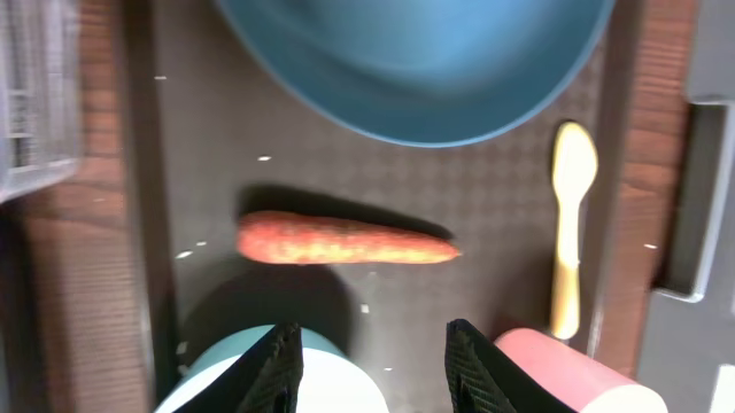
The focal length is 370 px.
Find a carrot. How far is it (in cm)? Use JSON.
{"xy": [281, 236], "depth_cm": 18.4}
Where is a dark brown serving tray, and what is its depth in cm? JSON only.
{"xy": [213, 116], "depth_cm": 18.8}
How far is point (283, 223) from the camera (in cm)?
18.6
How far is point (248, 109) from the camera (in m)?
0.193
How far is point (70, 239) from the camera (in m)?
0.181
